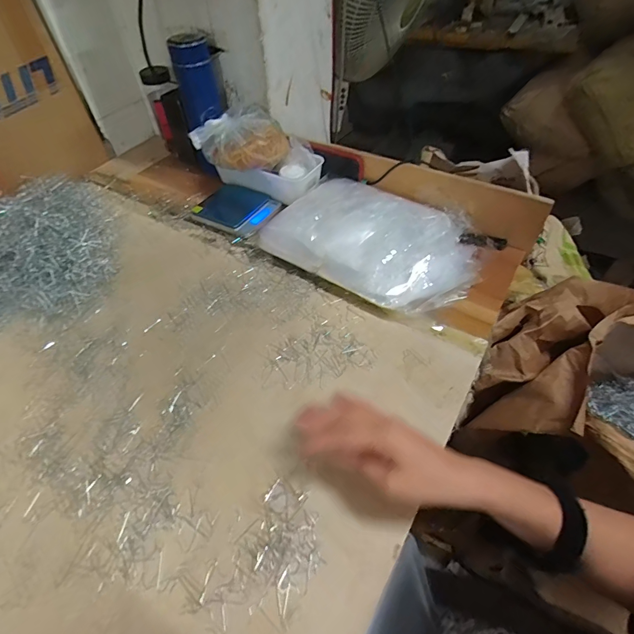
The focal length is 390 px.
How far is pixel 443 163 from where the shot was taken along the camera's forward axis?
3.320 ft

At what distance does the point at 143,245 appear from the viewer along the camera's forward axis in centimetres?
62.8

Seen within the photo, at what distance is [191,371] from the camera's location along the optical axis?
1.551 feet

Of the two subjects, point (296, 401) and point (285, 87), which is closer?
point (296, 401)

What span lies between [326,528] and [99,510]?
8.59 inches

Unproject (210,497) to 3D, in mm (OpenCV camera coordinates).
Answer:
(-104, 176, 380)

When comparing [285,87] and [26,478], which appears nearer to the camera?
[26,478]

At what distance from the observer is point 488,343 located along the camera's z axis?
486 millimetres

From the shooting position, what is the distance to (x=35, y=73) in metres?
0.641

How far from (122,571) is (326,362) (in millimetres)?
284

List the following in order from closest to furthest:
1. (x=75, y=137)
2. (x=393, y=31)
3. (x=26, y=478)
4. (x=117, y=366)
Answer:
(x=26, y=478)
(x=117, y=366)
(x=75, y=137)
(x=393, y=31)

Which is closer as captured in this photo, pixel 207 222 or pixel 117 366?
pixel 117 366

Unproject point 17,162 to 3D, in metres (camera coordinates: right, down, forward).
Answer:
(-0.508, -0.263, 0.659)

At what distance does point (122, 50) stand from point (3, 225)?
43.7cm

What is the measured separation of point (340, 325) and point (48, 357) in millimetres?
373

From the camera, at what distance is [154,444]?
1.360ft

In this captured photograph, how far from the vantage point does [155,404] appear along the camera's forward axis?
446 mm

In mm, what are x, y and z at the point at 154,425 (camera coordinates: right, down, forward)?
(-179, 120, 429)

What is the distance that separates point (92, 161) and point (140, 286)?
0.387m

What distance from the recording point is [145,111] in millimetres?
834

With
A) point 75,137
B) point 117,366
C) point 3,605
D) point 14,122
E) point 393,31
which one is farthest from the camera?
point 393,31

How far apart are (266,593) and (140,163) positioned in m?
0.796

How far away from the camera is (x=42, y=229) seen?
22.57 inches
